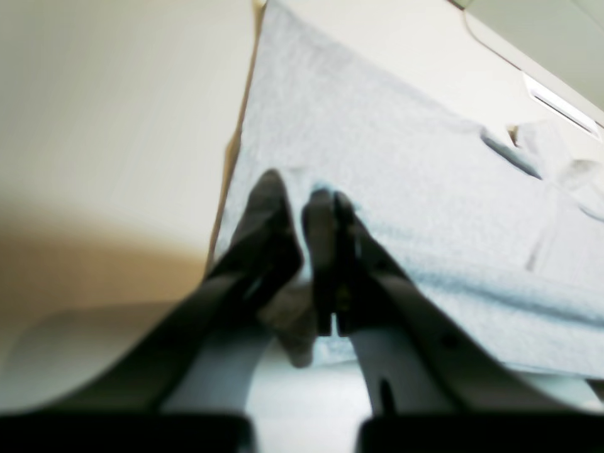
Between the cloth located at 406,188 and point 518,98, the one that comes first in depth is the cloth located at 406,188.
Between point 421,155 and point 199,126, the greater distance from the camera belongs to point 421,155.
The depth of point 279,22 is 35 cm.
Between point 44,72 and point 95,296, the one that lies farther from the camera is point 44,72.
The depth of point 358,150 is 33 cm.
